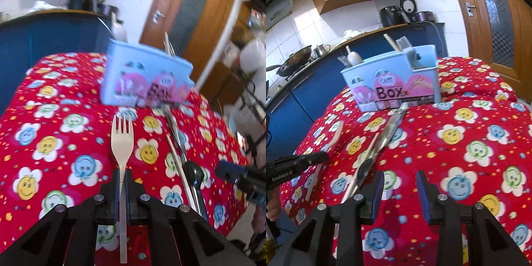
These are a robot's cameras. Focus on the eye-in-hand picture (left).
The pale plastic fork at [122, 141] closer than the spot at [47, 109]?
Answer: yes
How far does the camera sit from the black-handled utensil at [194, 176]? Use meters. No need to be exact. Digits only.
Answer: 0.15
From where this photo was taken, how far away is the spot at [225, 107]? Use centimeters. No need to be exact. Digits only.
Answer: 58
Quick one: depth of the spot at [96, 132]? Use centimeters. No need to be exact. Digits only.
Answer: 17
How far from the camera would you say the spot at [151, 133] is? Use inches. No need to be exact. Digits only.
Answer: 8
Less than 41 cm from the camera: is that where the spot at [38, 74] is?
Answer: yes
